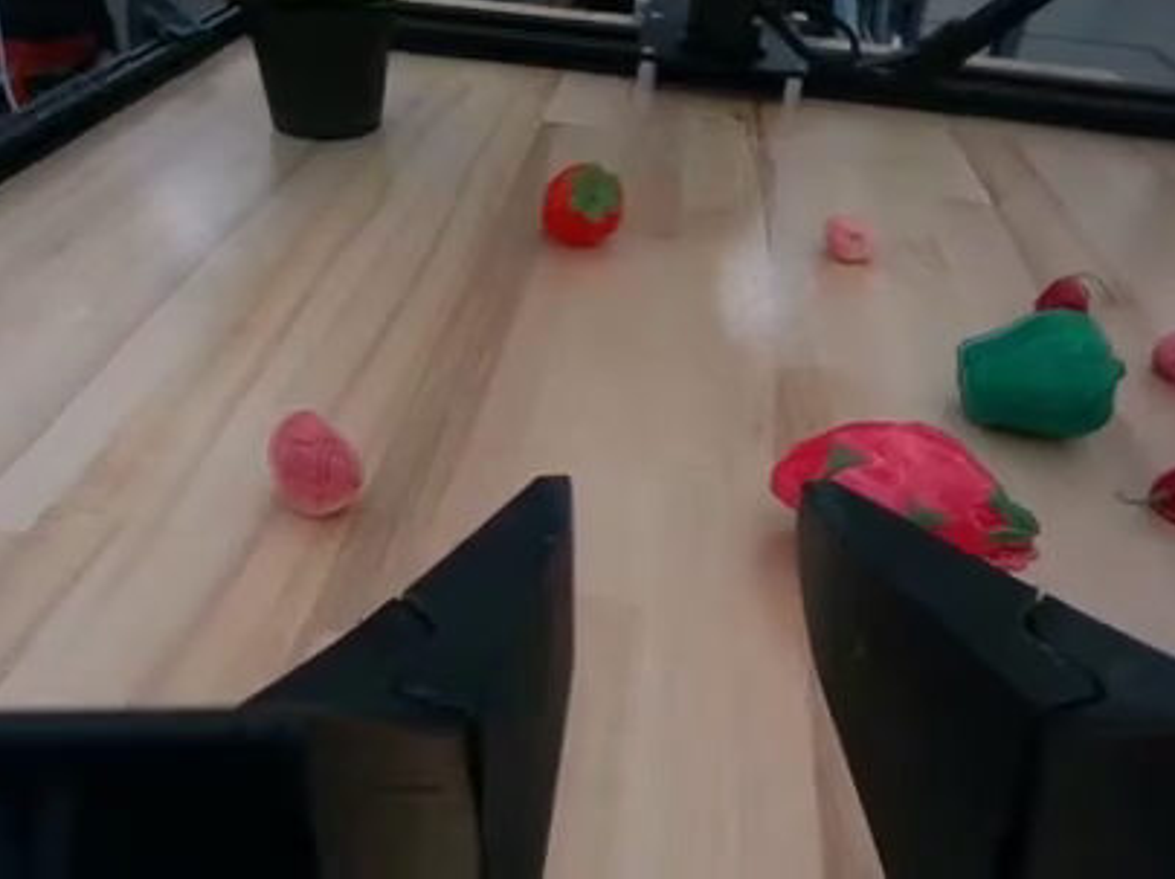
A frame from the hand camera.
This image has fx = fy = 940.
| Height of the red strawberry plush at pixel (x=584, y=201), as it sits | 1.3 inches. |
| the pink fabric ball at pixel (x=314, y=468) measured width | 1.3 inches. |
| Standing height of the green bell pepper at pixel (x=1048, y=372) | 1.7 inches. |
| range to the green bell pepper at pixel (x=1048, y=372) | 13.4 inches. |
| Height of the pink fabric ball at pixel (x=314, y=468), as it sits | 0.8 inches. |
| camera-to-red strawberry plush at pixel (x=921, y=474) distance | 10.7 inches. |
